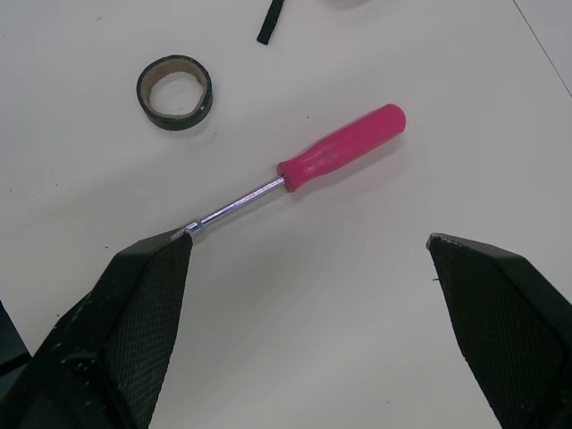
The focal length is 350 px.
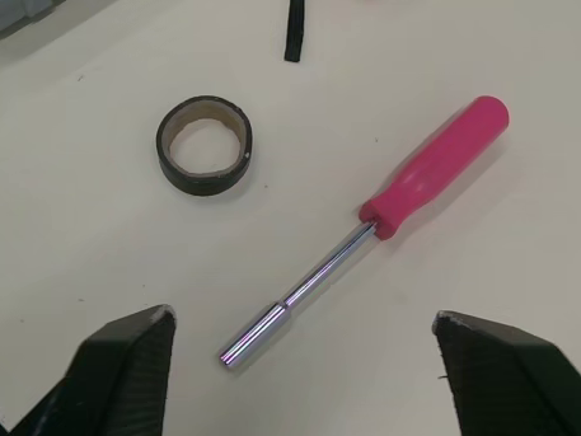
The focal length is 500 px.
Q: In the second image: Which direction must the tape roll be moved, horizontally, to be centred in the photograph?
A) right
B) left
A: A
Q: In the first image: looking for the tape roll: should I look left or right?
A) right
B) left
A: B
